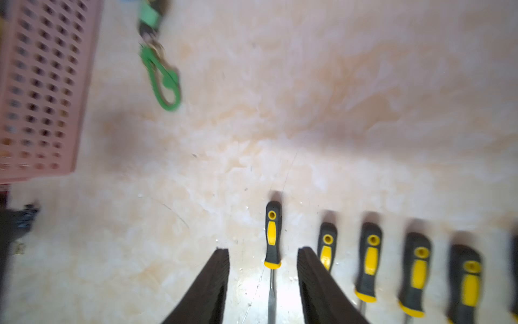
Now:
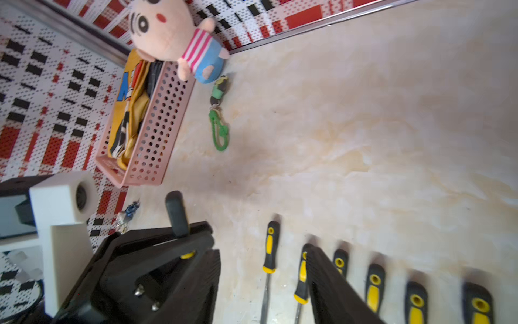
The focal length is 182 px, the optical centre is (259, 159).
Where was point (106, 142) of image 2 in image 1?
out of view
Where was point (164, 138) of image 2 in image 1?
[60, 96]
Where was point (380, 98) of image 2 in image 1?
[409, 20]
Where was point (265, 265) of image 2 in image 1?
[267, 259]
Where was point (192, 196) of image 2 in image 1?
[133, 182]
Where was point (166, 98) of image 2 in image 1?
[46, 21]
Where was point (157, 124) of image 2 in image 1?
[37, 70]
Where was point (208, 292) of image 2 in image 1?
on the gripper
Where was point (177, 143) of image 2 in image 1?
[90, 104]
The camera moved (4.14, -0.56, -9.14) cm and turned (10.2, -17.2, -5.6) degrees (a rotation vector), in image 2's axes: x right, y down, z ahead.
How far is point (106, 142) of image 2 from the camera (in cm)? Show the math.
Match in image 1: out of view, so can't triangulate
Depth ~ 55.2 cm
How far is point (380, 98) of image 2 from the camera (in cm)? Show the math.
Match in image 1: (409, 20)
Lens distortion: small, but non-square pixels can throw off triangulation
Depth ~ 22.3 cm
